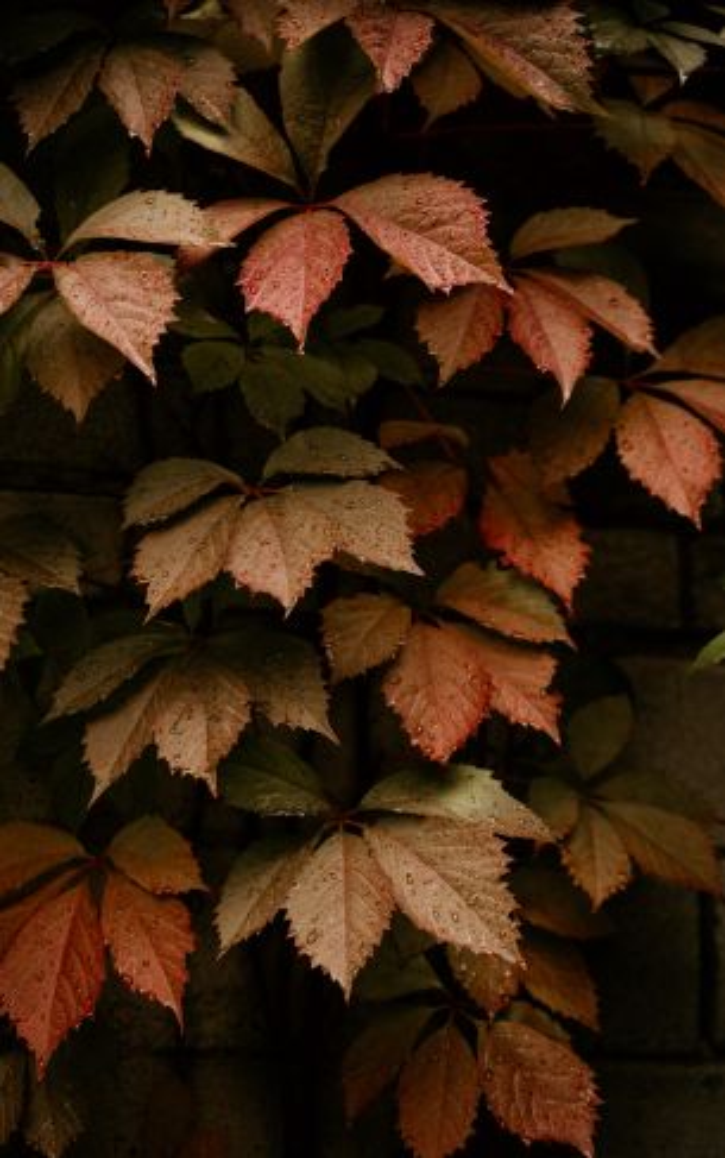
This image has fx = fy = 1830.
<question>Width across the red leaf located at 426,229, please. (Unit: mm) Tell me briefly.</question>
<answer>Looks like 50 mm.</answer>
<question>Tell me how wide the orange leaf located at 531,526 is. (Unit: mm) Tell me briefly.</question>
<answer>About 47 mm across.</answer>
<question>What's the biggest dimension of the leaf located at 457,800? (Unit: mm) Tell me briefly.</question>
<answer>Around 98 mm, longest side.</answer>
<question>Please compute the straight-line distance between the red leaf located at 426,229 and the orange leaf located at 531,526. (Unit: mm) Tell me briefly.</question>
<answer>Just about 215 mm.</answer>
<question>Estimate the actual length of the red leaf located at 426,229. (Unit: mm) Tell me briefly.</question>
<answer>Around 90 mm long.</answer>
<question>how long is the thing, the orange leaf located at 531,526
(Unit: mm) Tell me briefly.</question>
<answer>Estimated 92 mm.</answer>
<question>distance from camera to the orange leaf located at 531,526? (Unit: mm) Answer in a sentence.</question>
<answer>It's about 1069 mm away.</answer>
